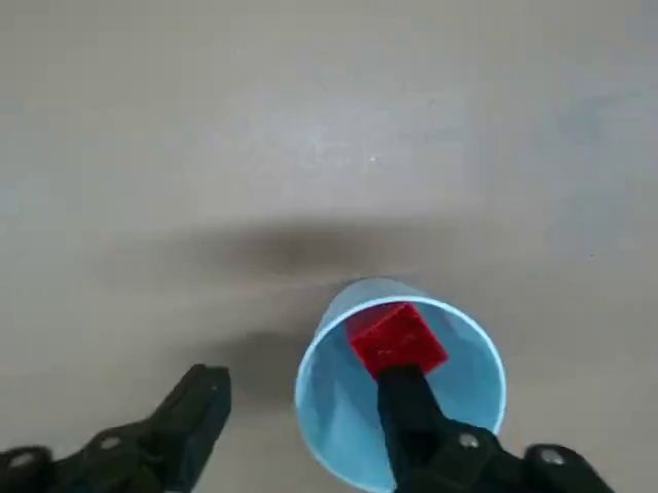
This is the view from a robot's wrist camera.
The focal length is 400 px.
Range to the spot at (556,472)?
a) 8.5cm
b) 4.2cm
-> a) 8.5cm
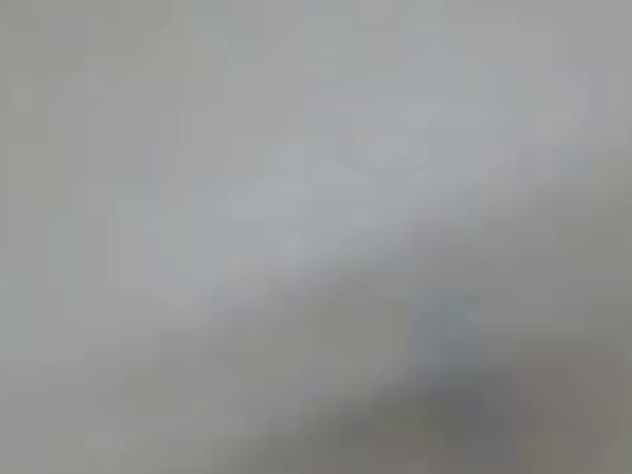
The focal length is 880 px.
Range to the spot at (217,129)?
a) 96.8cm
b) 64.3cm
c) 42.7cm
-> c) 42.7cm
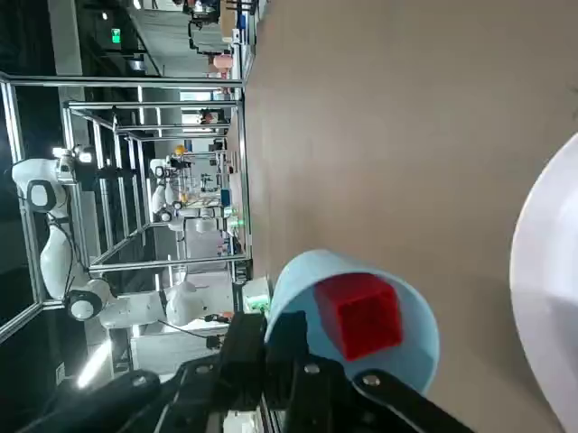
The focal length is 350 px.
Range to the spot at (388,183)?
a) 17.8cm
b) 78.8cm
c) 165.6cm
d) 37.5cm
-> d) 37.5cm
